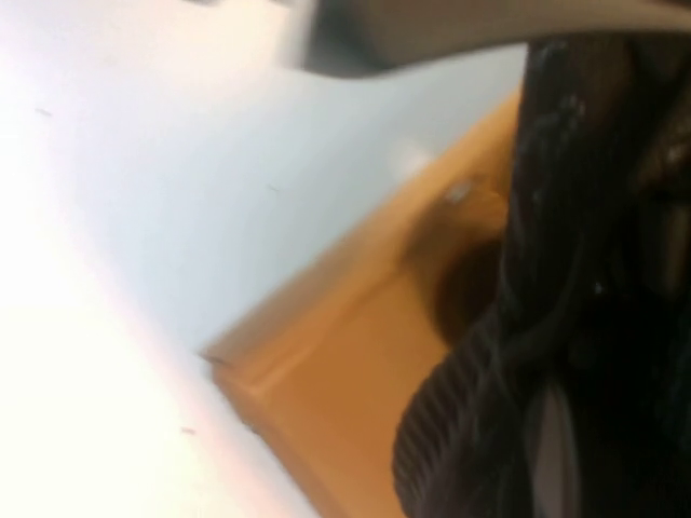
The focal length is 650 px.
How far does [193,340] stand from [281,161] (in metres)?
0.134

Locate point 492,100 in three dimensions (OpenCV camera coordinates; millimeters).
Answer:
(109, -116, 455)

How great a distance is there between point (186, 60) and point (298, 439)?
27.5 centimetres

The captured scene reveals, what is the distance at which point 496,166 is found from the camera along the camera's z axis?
0.378m

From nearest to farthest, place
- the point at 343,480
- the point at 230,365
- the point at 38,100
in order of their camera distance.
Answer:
the point at 230,365 → the point at 343,480 → the point at 38,100

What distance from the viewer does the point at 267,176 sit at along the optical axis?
0.438 m

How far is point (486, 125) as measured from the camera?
306 millimetres

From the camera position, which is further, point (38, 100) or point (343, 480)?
point (38, 100)

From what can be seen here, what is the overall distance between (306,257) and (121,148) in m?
0.148

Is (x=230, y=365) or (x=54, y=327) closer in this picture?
(x=230, y=365)

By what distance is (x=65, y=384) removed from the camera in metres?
0.396

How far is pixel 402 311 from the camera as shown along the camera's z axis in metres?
0.406

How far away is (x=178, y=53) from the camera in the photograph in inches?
18.40

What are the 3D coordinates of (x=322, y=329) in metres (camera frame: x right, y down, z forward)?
(-0.009, 0.039, 0.401)

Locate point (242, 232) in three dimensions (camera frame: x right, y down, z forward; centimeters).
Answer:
(-6.2, -2.2, 42.6)

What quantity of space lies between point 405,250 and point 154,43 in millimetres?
236

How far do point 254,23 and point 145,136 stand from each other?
11.7 centimetres

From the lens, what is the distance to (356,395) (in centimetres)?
39.0

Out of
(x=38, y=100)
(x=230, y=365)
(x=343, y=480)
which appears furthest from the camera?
(x=38, y=100)

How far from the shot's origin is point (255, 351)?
297 millimetres

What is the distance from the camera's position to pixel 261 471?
0.383 meters

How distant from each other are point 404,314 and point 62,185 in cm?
24.2

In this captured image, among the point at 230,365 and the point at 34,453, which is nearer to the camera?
the point at 230,365
